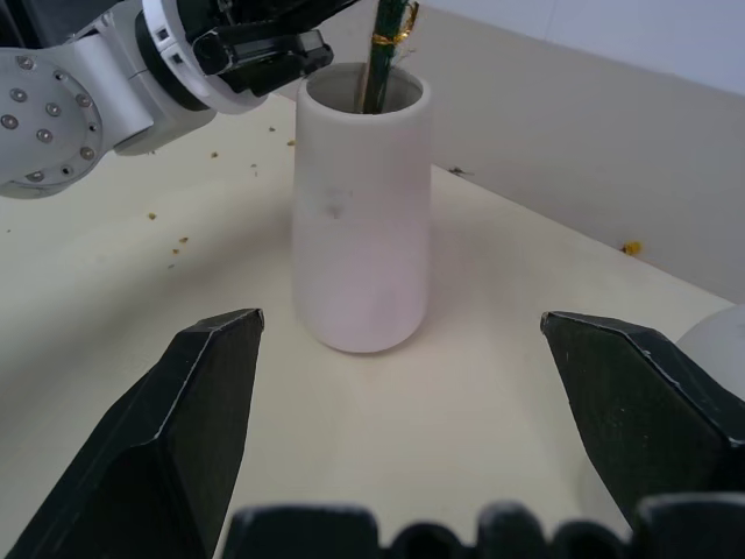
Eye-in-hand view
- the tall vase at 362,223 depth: 21 cm
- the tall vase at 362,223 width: 7 cm
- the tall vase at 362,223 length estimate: 15 cm
